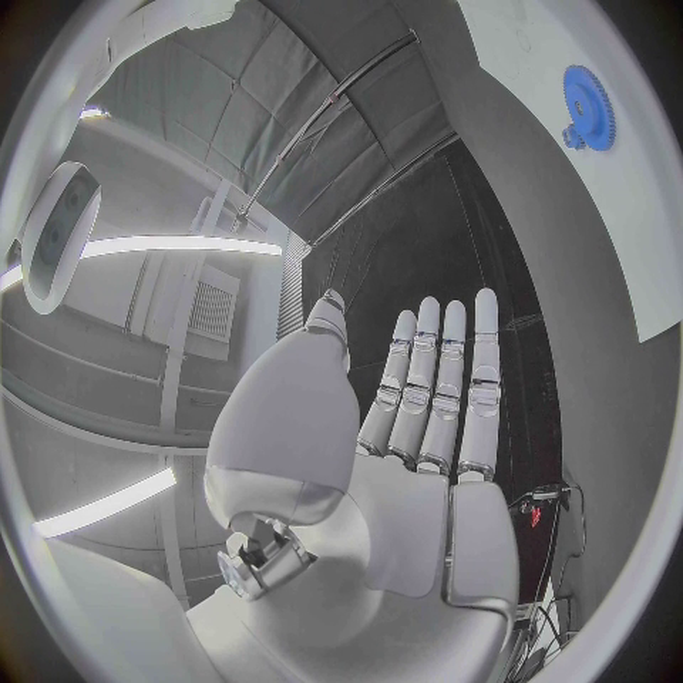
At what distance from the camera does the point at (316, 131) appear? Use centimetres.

The point at (316, 131) sits about 85.3 centimetres away.

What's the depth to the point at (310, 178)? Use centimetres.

That's 110.6 centimetres.

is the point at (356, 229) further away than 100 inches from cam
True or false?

False

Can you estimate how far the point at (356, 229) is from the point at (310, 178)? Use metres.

About 0.428 metres apart.

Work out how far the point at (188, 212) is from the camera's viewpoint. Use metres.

Around 2.014 metres.

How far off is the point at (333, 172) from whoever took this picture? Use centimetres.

107.2 centimetres from the camera.

